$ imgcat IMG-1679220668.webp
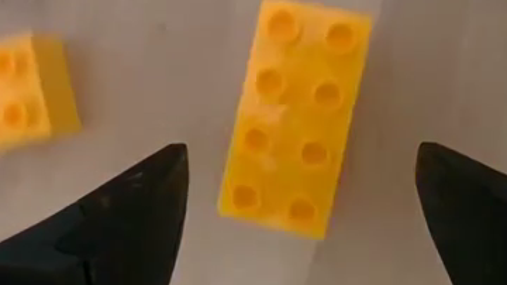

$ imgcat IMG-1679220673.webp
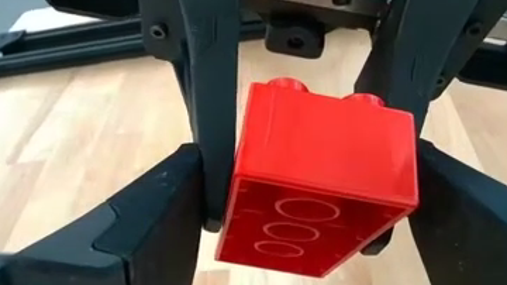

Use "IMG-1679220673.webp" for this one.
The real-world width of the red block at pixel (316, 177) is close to 0.035 meters.
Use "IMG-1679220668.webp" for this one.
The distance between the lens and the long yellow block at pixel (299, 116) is 0.139 meters.
